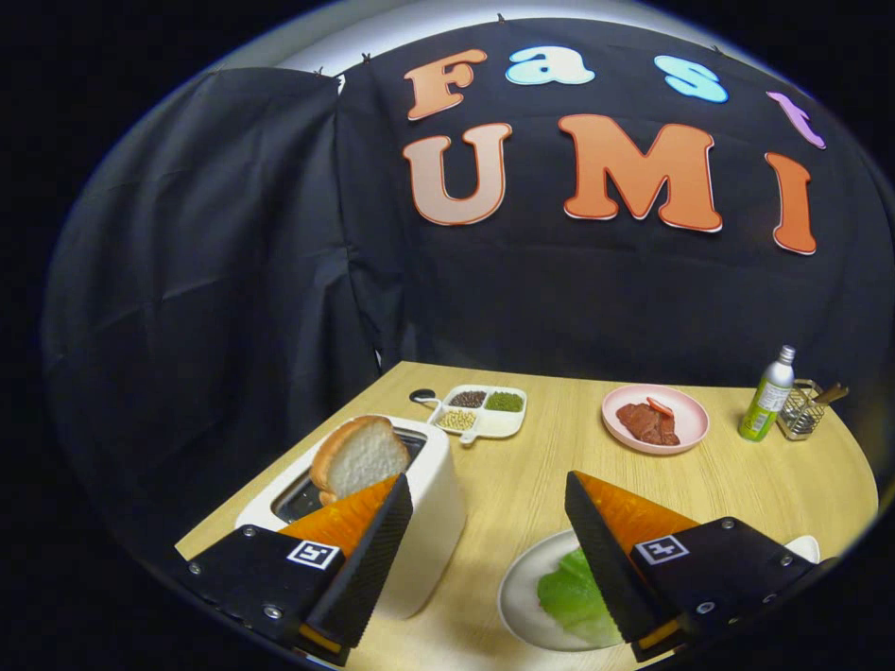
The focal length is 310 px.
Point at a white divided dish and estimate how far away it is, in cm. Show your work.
Pixel: (499, 423)
Opposite edges: (431, 414), (524, 414)
Size in the image = 524 - 431 = 93 px
True size ≈ 16.9 cm
Distance = focal length × true size / size in the image = 310 × 16.9 / 93 = 56.3 cm
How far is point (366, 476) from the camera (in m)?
0.188
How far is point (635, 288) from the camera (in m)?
0.665
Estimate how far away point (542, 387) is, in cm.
67.4
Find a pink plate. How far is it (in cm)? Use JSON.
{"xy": [692, 421], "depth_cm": 48.4}
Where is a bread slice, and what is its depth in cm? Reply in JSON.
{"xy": [360, 459], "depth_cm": 18.9}
